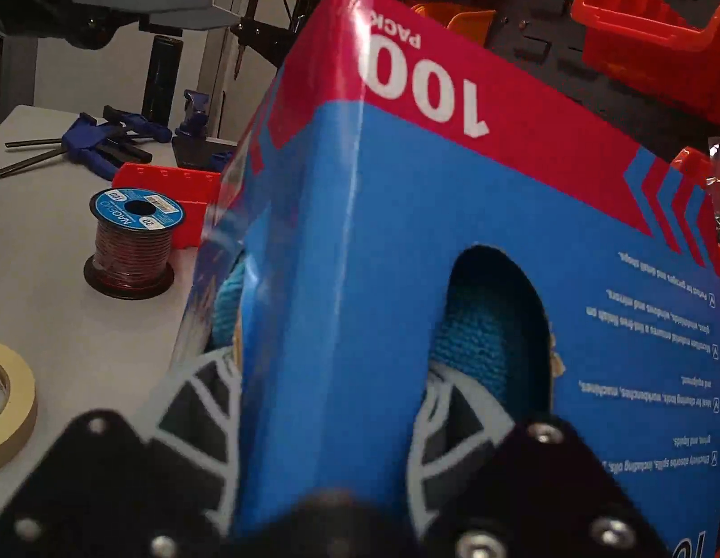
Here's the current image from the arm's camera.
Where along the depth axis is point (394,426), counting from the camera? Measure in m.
It's 0.083 m away.
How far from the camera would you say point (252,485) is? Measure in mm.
That's 74 mm.
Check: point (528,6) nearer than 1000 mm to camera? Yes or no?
Yes.
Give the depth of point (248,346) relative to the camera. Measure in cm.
Somewhere near 8.9 cm.
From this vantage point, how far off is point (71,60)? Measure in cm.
It's 186.1 cm away.
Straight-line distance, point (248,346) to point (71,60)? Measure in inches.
It's about 99.3 in.
